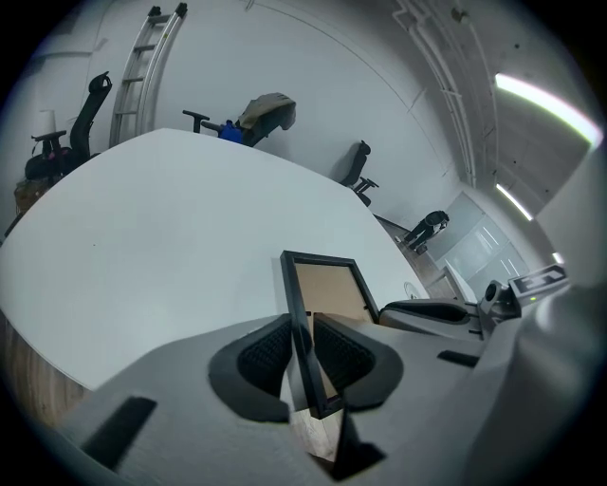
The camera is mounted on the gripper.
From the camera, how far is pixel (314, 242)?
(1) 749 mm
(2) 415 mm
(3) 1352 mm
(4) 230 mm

4

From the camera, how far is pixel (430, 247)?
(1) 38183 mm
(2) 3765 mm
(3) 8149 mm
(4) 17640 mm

2

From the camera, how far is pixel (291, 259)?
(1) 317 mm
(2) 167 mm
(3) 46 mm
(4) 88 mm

2

